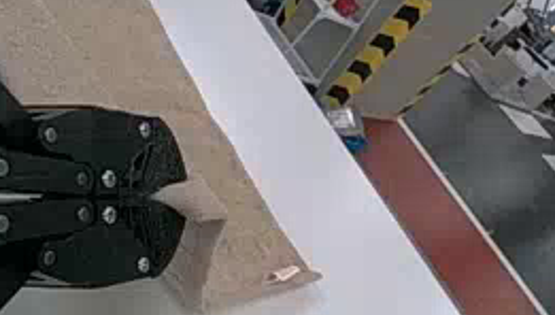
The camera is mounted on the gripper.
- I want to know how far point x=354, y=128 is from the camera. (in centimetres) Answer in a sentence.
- Looking through the camera, point x=354, y=128 is about 242.4 cm away.
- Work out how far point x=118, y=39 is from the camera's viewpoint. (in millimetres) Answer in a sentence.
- The distance between the lens and point x=118, y=39 is 495 mm.
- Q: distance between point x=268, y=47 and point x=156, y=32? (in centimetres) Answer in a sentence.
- In the real scene, point x=268, y=47 and point x=156, y=32 are separated by 21.1 cm, point to point.
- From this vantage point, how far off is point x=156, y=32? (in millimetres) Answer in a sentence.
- Point x=156, y=32 has a depth from the camera of 543 mm.
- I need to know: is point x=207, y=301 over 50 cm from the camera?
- no
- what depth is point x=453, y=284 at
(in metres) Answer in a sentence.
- The camera sees point x=453, y=284 at a depth of 2.200 m.
